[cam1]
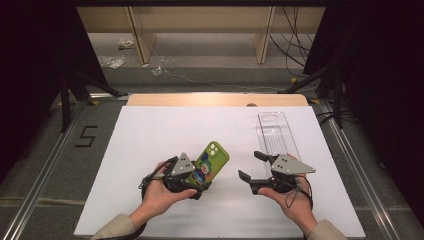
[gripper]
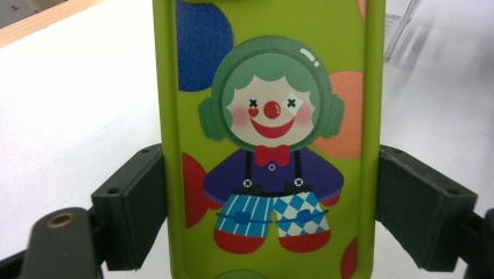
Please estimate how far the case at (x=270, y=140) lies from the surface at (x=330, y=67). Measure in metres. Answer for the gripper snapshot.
~0.027 m
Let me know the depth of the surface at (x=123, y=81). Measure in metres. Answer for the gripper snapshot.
~0.246 m
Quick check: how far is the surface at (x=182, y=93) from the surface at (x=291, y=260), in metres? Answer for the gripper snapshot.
~0.065 m
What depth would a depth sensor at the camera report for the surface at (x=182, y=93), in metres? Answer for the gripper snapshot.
~0.075 m
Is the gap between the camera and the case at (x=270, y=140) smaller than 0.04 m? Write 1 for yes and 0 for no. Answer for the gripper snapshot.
0
